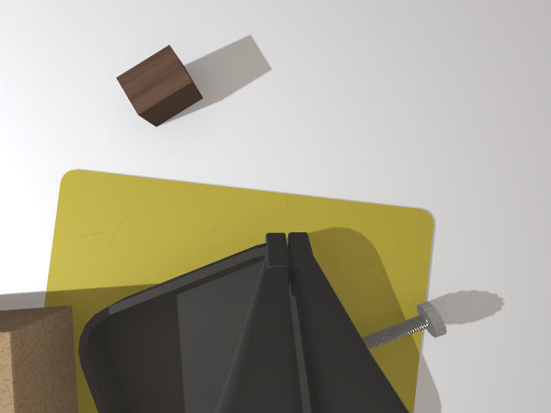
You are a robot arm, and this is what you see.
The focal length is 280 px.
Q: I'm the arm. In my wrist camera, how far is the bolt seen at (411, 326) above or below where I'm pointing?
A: Viewed through the wrist-mounted camera, the bolt seen at (411, 326) is displaced vertically from the gripper's boresight by 3.7 inches down.
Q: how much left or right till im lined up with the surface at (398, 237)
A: The horizontal offset in the image from the tool tip to the surface at (398, 237) is 3.7 inches to the right.
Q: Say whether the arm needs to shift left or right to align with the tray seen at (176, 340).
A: Horizontally, the tray seen at (176, 340) is offset from the gripper to the left.
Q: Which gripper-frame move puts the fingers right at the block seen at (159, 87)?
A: The end effector reaches the block seen at (159, 87) with its fingertips after moving 3.3 inches to the left, 2.4 inches up and 4.5 inches forward.
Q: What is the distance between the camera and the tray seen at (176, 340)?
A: Along the camera's viewing axis, the tray seen at (176, 340) is 8.8 inches out.
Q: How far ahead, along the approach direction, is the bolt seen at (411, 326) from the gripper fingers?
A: The forward distance from the fingertips along the approach axis to the bolt seen at (411, 326) is 1.1 inches.
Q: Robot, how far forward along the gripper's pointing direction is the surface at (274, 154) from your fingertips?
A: The surface at (274, 154) lies ahead of the gripper tips, along the gripper axis, by 4.4 inches.
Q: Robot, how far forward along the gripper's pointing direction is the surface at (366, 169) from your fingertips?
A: Along the gripper's pointing direction, the surface at (366, 169) lies ahead of the fingertips by 4.0 inches.
